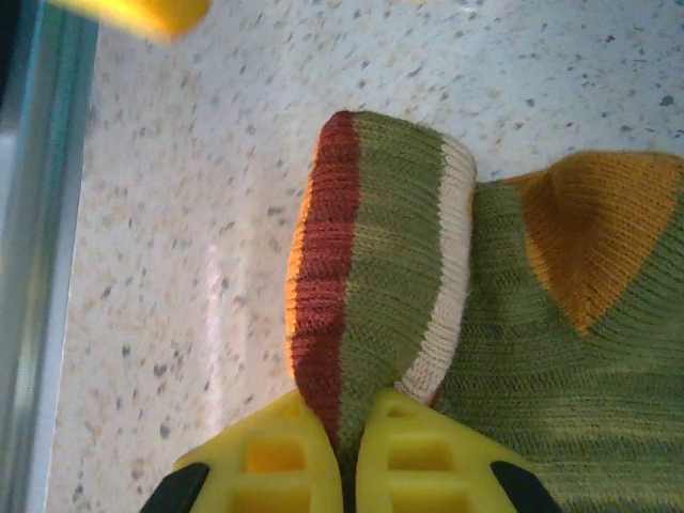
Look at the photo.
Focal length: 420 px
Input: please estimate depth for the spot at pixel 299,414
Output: around 80 mm
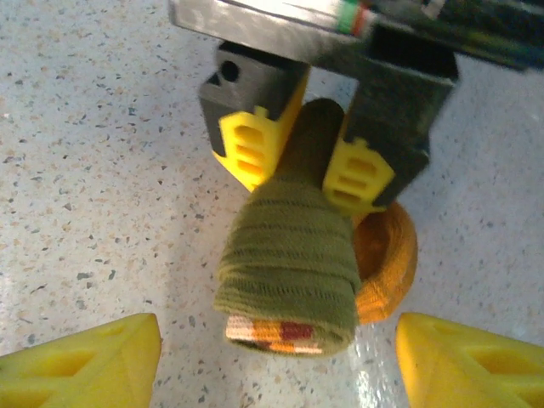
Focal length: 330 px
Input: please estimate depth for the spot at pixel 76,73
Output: around 172 mm
